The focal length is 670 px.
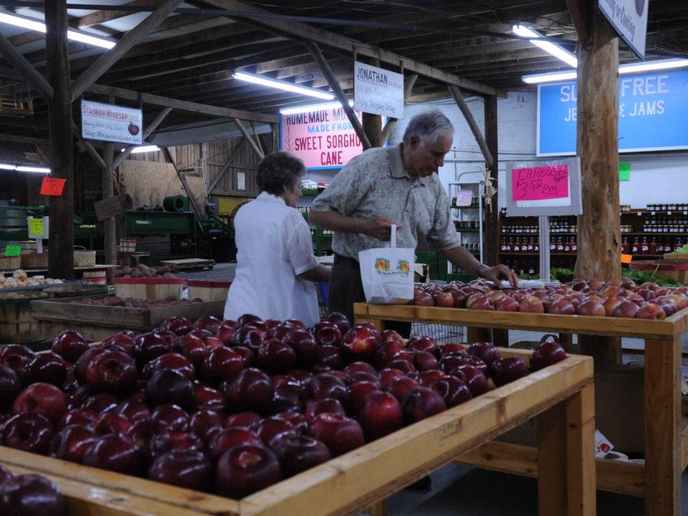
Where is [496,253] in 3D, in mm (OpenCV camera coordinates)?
(3220, -87, 14088)

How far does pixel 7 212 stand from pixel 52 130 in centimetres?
1479

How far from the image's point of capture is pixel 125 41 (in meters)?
8.37

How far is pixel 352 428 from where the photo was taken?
1.15 metres

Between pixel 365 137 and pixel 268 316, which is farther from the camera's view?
pixel 365 137

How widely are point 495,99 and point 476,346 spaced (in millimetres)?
13225

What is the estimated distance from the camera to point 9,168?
21.4 metres

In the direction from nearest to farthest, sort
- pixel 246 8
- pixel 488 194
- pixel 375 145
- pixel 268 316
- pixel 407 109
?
1. pixel 268 316
2. pixel 246 8
3. pixel 375 145
4. pixel 488 194
5. pixel 407 109

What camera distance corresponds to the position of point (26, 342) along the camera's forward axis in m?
5.02

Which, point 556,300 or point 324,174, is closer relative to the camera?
point 556,300

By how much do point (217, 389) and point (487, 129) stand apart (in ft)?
43.5

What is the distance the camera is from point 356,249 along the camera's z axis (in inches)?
140

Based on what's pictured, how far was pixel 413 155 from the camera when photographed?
338cm

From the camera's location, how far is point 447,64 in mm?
12048

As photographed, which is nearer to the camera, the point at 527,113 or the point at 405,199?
the point at 405,199

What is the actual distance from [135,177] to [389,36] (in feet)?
40.8

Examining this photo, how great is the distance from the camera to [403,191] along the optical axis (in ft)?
11.7

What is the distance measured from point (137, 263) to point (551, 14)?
8922mm

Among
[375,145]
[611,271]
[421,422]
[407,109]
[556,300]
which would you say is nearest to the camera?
[421,422]

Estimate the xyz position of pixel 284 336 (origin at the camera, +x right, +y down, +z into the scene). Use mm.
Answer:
(-155, 205, 1744)

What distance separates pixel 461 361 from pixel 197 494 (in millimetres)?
926

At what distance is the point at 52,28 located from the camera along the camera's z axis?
668 cm

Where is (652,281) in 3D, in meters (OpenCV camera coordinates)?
(2.23, 0.17, 4.82)
